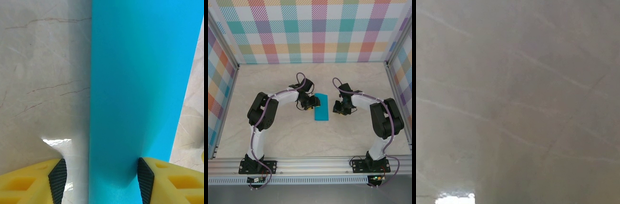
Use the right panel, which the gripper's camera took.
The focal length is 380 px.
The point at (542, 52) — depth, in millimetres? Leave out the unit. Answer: 78
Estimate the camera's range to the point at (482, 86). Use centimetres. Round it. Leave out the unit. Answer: 8
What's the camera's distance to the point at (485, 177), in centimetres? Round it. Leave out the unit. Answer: 9
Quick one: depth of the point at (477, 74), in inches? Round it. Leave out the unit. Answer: 3
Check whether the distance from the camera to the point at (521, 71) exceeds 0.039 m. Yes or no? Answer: yes
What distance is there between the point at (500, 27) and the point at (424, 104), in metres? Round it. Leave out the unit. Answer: 0.03
